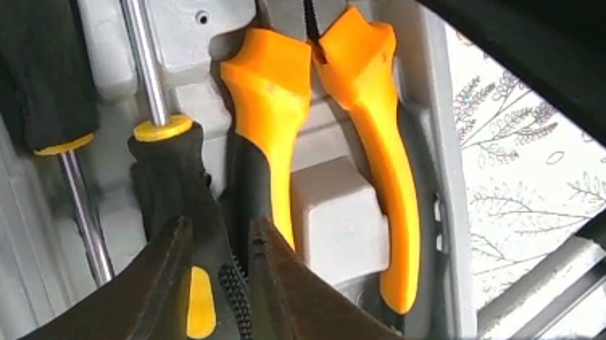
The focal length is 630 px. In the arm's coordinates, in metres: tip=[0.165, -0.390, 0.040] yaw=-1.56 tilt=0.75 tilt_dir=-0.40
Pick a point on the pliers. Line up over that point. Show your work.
Pliers: pixel (310, 24)
Where the gripper would land: (208, 220)
Gap right in the image ~ 0.029 m
Gap up in the image ~ 0.048 m
Image right, in the arm's axes = (cos(yaw), sin(yaw)) = (cos(-1.56), sin(-1.56)) = (0.011, -1.000)
Image up, in the arm's axes = (-sin(yaw), cos(yaw)) = (1.000, 0.011)
Move = gap right * image right + gap up * image up = 0.029 * (0.011, -1.000) + 0.048 * (1.000, 0.011) = (0.048, -0.028) m
Target = tip + move = (0.165, -0.390) + (0.048, -0.028) = (0.213, -0.418) m
Distance to move = sqrt(0.048**2 + (-0.028)**2) = 0.056 m
Lined up already (within 0.02 m)? 0.056 >= 0.02, so no
